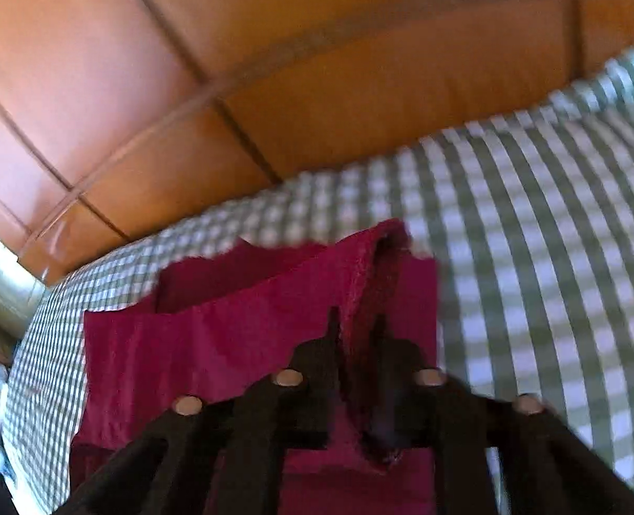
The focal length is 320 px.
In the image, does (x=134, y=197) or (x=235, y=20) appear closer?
(x=235, y=20)

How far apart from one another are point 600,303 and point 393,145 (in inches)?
10.12

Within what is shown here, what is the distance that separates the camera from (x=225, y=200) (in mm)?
432

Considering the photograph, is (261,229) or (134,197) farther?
(134,197)

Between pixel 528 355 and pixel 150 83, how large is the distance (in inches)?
16.74

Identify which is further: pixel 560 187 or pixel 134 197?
pixel 134 197

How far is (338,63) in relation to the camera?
260 millimetres

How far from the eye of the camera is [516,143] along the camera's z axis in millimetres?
252

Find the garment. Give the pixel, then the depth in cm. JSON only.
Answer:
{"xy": [226, 342], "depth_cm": 26.2}

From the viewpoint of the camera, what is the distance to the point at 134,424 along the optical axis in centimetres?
25.0

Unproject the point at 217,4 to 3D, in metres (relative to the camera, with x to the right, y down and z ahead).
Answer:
(-0.096, -0.221, 0.214)

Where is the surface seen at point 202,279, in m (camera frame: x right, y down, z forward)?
(-0.125, 0.025, 0.341)

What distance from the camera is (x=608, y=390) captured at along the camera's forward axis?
12.5 centimetres

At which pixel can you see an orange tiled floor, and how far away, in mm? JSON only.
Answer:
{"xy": [300, 17], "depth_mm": 223}

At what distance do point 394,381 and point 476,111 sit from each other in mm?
303

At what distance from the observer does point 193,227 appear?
15.99 inches

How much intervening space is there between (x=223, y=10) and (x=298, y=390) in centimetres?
30.0

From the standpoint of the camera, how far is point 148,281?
1.298ft

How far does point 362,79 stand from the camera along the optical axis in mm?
271
